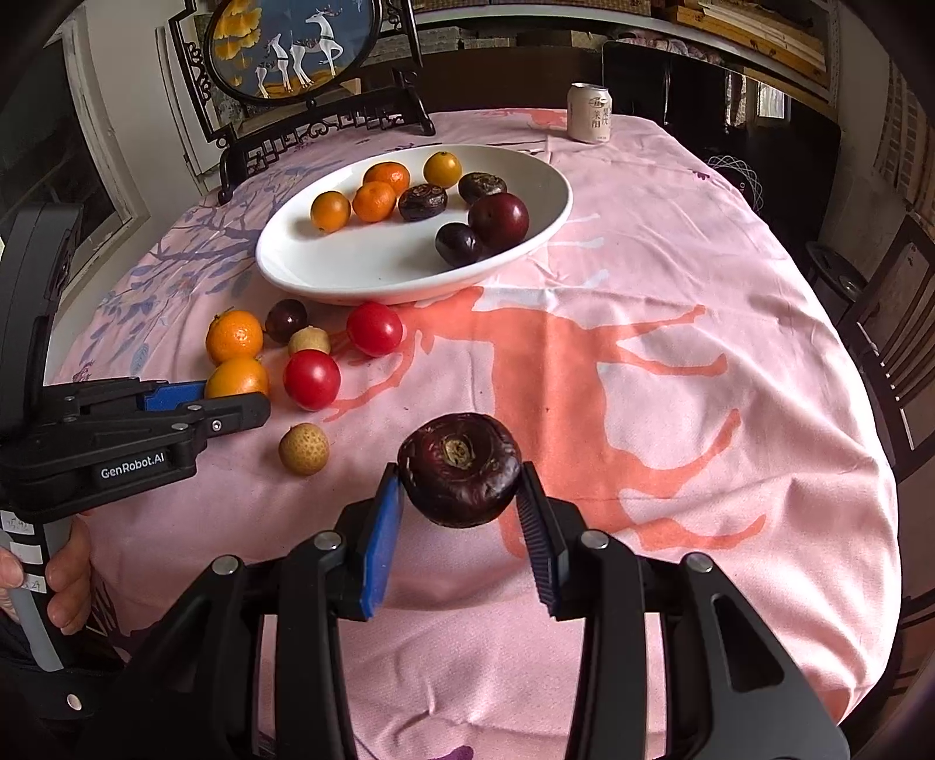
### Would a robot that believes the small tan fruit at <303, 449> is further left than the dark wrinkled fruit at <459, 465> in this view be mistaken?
No

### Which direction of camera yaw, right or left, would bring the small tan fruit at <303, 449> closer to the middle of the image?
Left

